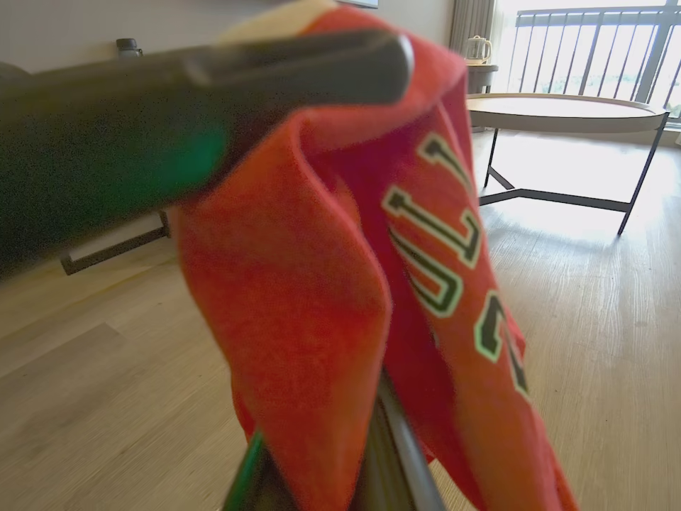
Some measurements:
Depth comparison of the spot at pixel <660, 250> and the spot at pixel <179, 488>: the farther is the spot at pixel <660, 250>.
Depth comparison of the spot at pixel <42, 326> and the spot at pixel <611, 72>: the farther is the spot at pixel <611, 72>.
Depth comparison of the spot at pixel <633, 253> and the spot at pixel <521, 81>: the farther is the spot at pixel <521, 81>.
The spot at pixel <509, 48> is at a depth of 2.94 m.
